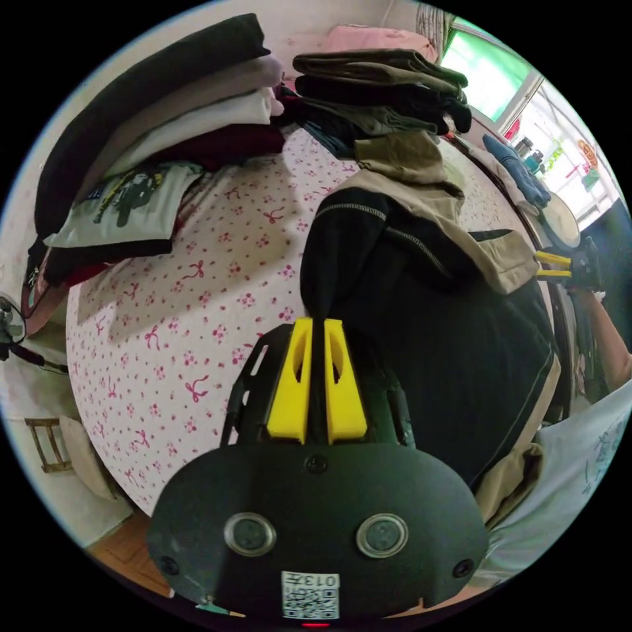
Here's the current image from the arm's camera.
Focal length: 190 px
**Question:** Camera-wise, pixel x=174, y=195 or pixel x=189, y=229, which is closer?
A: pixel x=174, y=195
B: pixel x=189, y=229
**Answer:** A

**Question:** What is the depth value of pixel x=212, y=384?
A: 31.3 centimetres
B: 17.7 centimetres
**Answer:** B

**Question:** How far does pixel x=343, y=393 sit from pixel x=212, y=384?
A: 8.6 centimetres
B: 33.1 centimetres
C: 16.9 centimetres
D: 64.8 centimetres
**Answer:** C

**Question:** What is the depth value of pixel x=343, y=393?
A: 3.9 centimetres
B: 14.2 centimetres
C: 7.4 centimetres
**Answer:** C

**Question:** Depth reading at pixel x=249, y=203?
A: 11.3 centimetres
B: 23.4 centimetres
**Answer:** B

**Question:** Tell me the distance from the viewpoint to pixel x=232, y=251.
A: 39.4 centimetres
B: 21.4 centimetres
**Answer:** B

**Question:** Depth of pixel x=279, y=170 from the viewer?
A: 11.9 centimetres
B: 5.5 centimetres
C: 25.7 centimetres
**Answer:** C

